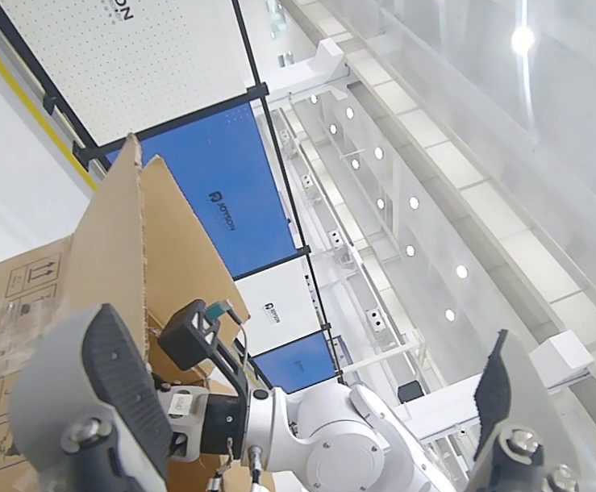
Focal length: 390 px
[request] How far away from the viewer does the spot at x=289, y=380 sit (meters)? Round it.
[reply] Approximately 5.0 m.
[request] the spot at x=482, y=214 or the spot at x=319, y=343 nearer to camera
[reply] The nearer one is the spot at x=319, y=343.
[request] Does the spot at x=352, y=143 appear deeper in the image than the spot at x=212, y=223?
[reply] yes
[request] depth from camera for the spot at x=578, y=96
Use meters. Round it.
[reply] That's 5.1 m.
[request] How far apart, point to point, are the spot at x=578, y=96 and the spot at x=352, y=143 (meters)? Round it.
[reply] About 4.9 m.
